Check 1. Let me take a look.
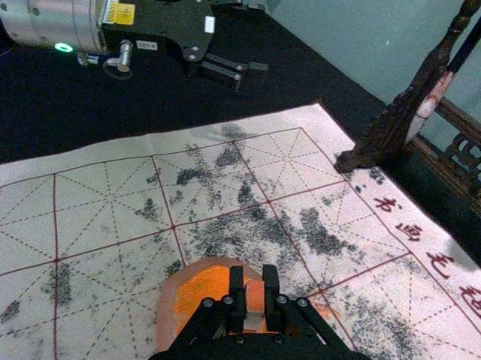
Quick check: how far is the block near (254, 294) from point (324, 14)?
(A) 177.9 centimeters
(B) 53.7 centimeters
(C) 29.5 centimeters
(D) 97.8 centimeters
(B)
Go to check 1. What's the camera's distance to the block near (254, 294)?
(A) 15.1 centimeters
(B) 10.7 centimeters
(A)
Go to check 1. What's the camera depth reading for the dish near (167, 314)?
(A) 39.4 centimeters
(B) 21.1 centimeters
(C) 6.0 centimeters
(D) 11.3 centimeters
(B)
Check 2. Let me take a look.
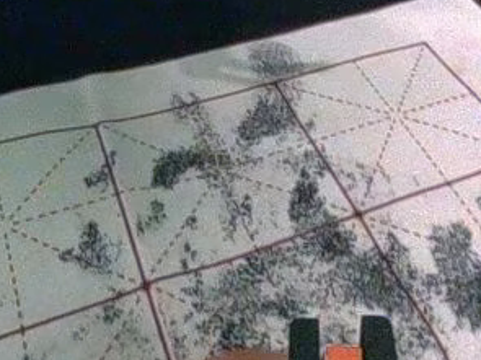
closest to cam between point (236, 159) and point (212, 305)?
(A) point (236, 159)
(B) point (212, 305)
(B)
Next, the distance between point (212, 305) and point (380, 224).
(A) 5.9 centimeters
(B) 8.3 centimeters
(B)
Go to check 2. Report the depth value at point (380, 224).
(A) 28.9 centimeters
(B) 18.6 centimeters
(A)
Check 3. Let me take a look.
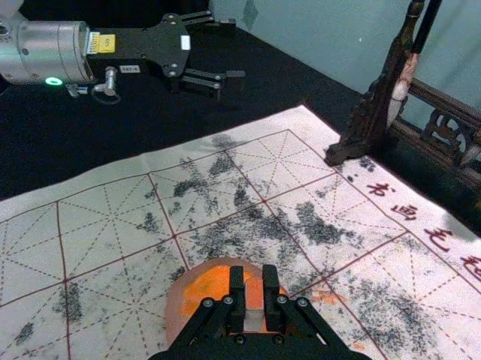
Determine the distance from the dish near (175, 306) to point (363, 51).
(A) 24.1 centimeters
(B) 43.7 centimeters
(B)
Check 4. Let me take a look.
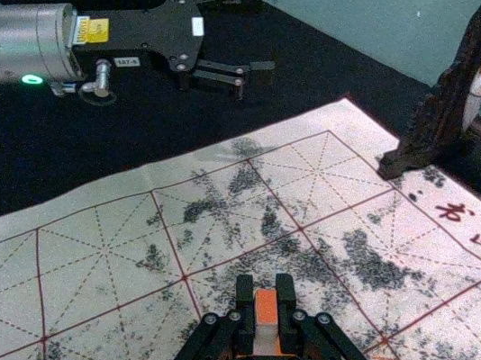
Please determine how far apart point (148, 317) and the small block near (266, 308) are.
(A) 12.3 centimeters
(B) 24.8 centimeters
(A)
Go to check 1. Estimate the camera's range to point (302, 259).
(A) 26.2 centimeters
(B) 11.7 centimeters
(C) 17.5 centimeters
(A)
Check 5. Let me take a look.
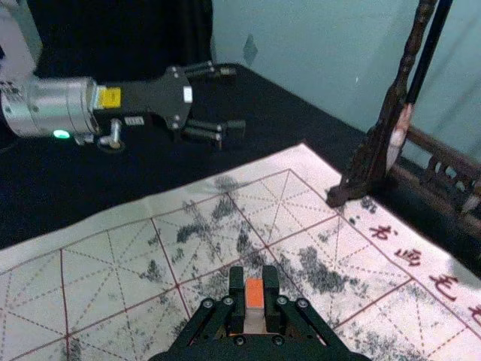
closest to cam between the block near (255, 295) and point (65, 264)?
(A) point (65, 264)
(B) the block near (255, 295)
(B)
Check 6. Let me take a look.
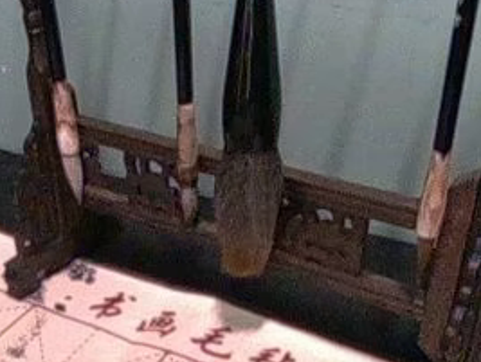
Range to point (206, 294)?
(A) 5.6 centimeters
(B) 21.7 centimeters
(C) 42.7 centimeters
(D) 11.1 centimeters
(C)
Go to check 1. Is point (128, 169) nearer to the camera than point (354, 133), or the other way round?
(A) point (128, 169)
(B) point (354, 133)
(A)
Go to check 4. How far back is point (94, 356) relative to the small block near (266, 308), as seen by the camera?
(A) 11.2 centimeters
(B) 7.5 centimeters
(B)
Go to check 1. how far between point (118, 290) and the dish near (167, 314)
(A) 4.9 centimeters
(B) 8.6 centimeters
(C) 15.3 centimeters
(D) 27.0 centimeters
(A)
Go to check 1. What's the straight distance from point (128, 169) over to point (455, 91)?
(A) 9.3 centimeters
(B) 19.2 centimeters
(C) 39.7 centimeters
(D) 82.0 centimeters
(C)
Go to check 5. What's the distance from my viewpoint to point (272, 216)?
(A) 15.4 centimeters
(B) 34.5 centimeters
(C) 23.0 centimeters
(B)
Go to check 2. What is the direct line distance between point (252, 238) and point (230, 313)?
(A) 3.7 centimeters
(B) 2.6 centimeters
(A)
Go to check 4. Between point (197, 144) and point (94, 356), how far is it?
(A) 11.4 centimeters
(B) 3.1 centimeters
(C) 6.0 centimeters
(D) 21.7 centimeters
(D)
